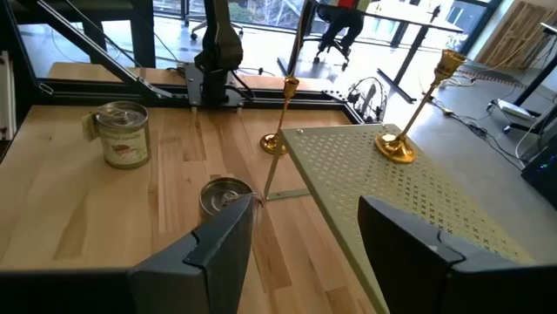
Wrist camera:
1. What distance is the point at column 307, row 47 from the camera at?
3504 millimeters.
2. If I'm looking through this camera, how far away is the point at column 270, row 99?
750 millimeters.
3. Which of the two, the point at column 213, row 245 or the point at column 59, row 180, is further from the camera?
The point at column 59, row 180.
4. does the point at column 331, row 252 exceed 700 millimeters in distance from the camera
Return a boolean.
False
5. what is distance between the point at column 271, row 25 and the point at column 59, row 180
3582 millimeters.
6. How far from the point at column 331, row 252 is the point at column 9, row 85?
622 millimeters.
7. Depth estimate for the point at column 271, row 25, please.
3587 millimeters.
